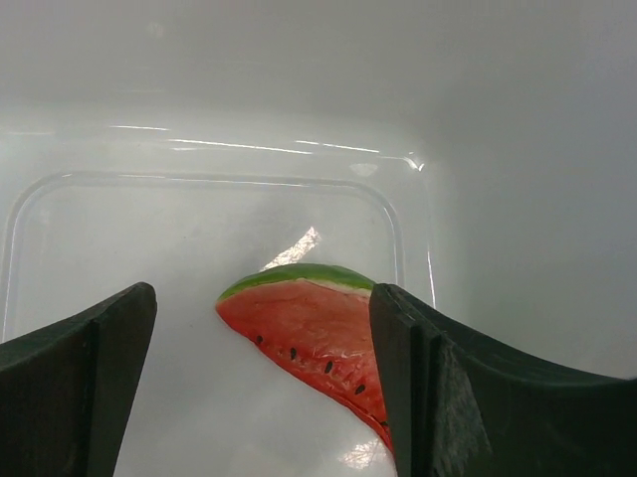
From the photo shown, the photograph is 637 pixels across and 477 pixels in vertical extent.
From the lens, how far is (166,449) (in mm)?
199

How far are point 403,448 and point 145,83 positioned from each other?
18.5cm

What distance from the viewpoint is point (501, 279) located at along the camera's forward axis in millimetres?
243

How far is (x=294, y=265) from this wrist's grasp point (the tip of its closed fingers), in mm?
63

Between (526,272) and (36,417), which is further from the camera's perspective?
(526,272)

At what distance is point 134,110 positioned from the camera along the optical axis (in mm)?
214

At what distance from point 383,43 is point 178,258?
13.6cm

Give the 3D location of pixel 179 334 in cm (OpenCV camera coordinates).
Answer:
(-6.9, 4.7, 20.7)

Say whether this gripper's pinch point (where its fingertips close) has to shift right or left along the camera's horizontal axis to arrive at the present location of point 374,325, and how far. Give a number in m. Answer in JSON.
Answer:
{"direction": "right", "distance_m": 0.038}

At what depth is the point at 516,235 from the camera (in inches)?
8.68

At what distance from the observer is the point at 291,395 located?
214 mm

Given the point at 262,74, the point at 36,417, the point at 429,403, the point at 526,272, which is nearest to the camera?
the point at 36,417

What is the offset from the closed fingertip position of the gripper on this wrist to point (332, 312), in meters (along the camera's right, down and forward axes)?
(0.026, 0.014, 0.046)

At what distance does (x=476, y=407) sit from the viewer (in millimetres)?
74

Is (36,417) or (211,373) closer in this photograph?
(36,417)

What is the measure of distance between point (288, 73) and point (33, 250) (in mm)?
149

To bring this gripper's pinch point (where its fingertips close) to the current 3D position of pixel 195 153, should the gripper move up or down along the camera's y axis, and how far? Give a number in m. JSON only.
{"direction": "up", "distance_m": 0.063}

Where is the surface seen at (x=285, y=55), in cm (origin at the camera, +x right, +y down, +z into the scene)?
(-1.5, -7.8, 18.4)

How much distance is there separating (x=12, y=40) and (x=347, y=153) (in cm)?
16.1

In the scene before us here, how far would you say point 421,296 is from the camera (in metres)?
0.236

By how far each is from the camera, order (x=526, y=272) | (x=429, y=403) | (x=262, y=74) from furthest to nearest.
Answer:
(x=526, y=272) > (x=262, y=74) > (x=429, y=403)

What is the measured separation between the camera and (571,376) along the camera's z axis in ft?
0.228

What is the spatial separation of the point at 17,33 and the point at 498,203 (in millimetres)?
227

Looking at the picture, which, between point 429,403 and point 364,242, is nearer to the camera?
point 429,403

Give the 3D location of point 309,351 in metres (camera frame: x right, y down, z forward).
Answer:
(-0.005, 0.053, 0.201)

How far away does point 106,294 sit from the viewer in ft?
0.665

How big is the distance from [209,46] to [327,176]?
0.296 feet
